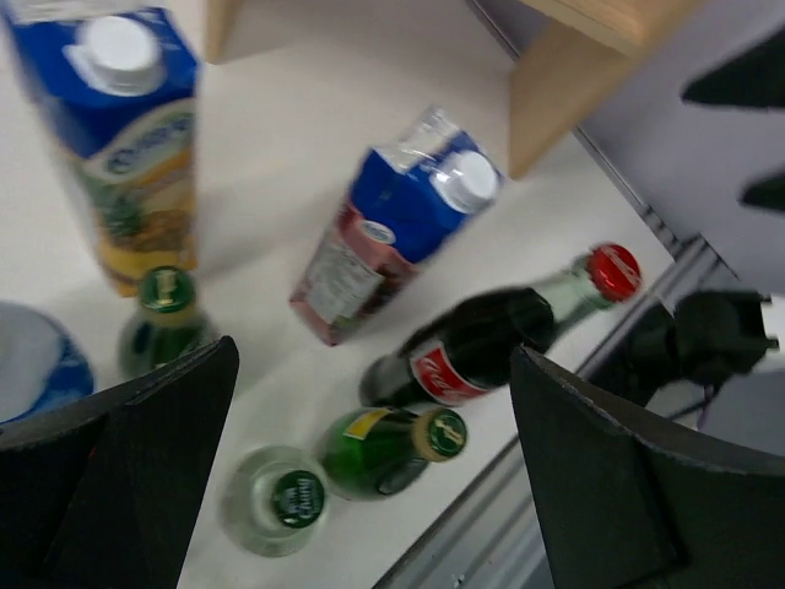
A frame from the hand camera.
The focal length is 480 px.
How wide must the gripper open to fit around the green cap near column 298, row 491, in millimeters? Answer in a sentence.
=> In reality, the green cap near column 298, row 491 is 25 millimeters wide.
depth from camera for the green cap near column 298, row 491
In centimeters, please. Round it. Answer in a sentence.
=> From the lens, the green cap near column 298, row 491 is about 24 centimeters away.
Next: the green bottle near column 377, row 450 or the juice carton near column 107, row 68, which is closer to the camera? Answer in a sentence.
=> Looking at the green bottle near column 377, row 450 and the juice carton near column 107, row 68, what sits nearer the lens is the juice carton.
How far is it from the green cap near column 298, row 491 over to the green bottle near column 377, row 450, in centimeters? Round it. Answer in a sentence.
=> Measured in 3D, the distance from the green cap near column 298, row 491 to the green bottle near column 377, row 450 is 8 centimeters.
